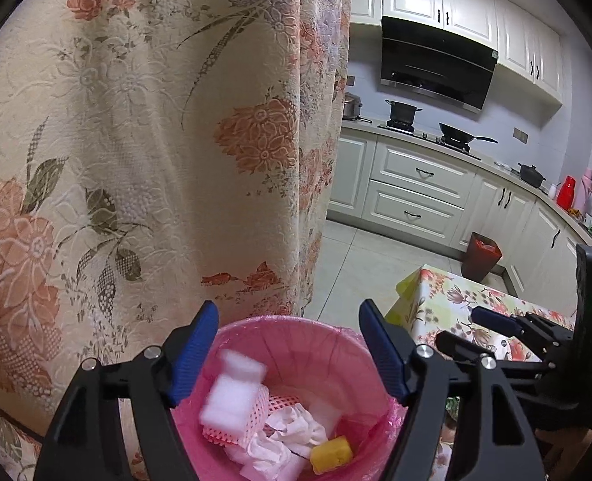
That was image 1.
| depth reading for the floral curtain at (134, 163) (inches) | 4.6 |
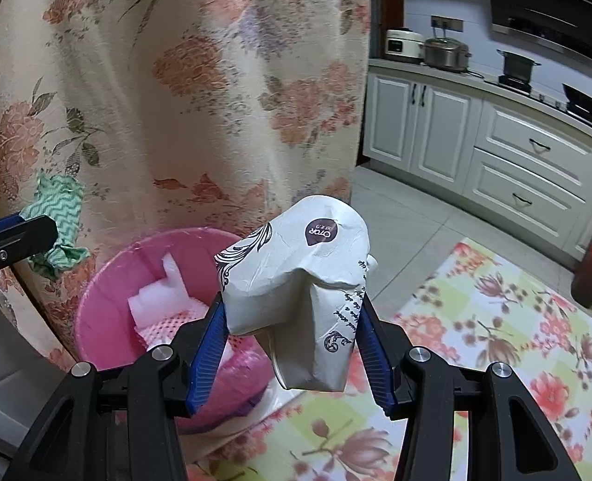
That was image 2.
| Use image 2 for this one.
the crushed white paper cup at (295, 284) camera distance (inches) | 4.0 |
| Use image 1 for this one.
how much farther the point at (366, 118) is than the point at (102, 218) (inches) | 65.0 |
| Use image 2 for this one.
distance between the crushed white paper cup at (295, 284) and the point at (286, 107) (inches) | 14.0 |
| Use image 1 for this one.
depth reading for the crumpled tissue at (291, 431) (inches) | 9.4 |
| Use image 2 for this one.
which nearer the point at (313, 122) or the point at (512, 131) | point at (313, 122) |
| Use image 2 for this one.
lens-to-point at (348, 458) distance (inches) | 8.1 |
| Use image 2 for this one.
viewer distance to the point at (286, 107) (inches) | 15.3 |
